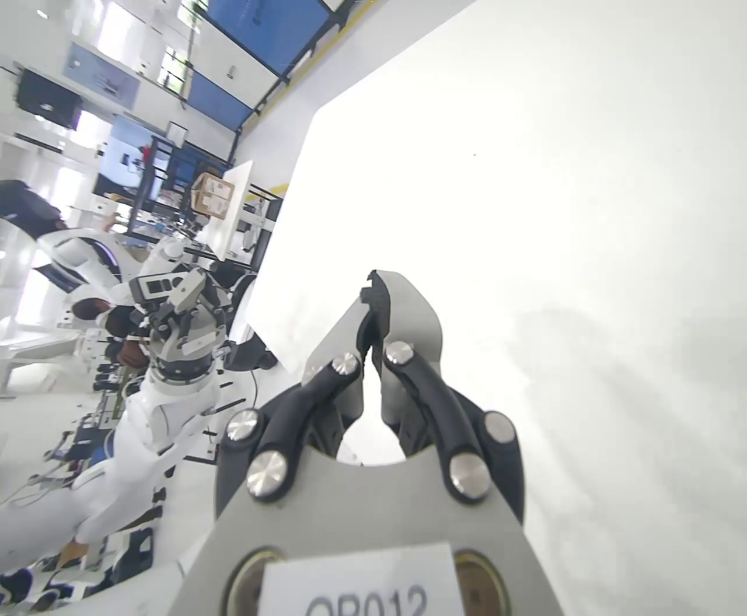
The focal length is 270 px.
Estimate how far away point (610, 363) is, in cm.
16.7
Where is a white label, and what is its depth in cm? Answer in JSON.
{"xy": [403, 580], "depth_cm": 4.4}
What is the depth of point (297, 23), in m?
2.48
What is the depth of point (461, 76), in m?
0.32
